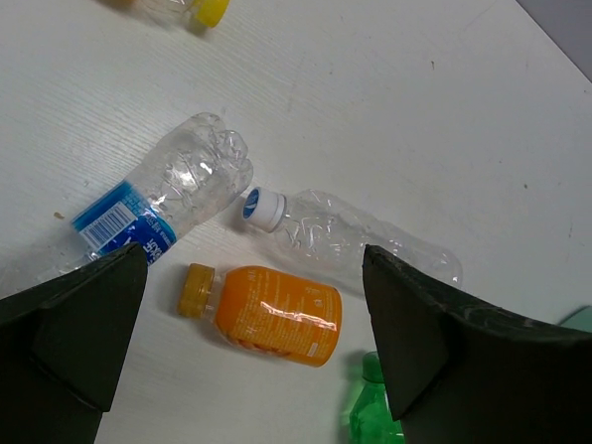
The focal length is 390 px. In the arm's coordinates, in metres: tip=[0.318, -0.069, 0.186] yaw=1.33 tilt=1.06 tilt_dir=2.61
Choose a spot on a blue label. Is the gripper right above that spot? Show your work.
Blue label: at (120, 220)
Where the gripper would land: (173, 251)
Error right in the image ~ -0.036 m
Error up in the image ~ 0.019 m
Image right, in the arm's axes = (cos(yaw), sin(yaw)) = (cos(1.33), sin(1.33)) = (0.238, 0.971)
Image up, in the arm's axes = (-sin(yaw), cos(yaw)) = (-0.971, 0.238)
Move = error right * image right + error up * image up = -0.036 * (0.238, 0.971) + 0.019 * (-0.971, 0.238) = (-0.027, -0.030) m
New position = tip + move = (0.318, -0.069) + (-0.027, -0.030) = (0.291, -0.099) m
Distance to move = sqrt((-0.027)**2 + (-0.030)**2) = 0.040 m
Lined up (within 0.02 m)? 0.040 >= 0.02, so no
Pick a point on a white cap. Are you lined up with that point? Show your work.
White cap: at (264, 208)
Where the gripper would land: (173, 251)
Error right in the image ~ 0.066 m
Error up in the image ~ 0.033 m
Image right, in the arm's axes = (cos(yaw), sin(yaw)) = (cos(1.33), sin(1.33)) = (0.238, 0.971)
Image up, in the arm's axes = (-sin(yaw), cos(yaw)) = (-0.971, 0.238)
Move = error right * image right + error up * image up = 0.066 * (0.238, 0.971) + 0.033 * (-0.971, 0.238) = (-0.016, 0.072) m
New position = tip + move = (0.318, -0.069) + (-0.016, 0.072) = (0.302, 0.003) m
Distance to move = sqrt((-0.016)**2 + 0.072**2) = 0.074 m
Lined up (within 0.02 m)? 0.074 >= 0.02, so no
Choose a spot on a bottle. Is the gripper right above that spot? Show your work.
Bottle: at (270, 312)
Where the gripper would land: (173, 251)
Error right in the image ~ 0.065 m
Error up in the image ~ -0.042 m
Image right, in the arm's axes = (cos(yaw), sin(yaw)) = (cos(1.33), sin(1.33)) = (0.238, 0.971)
Image up, in the arm's axes = (-sin(yaw), cos(yaw)) = (-0.971, 0.238)
Move = error right * image right + error up * image up = 0.065 * (0.238, 0.971) + (-0.042) * (-0.971, 0.238) = (0.056, 0.053) m
New position = tip + move = (0.318, -0.069) + (0.056, 0.053) = (0.374, -0.016) m
Distance to move = sqrt(0.056**2 + 0.053**2) = 0.077 m
Lined up (within 0.02 m)? 0.077 >= 0.02, so no
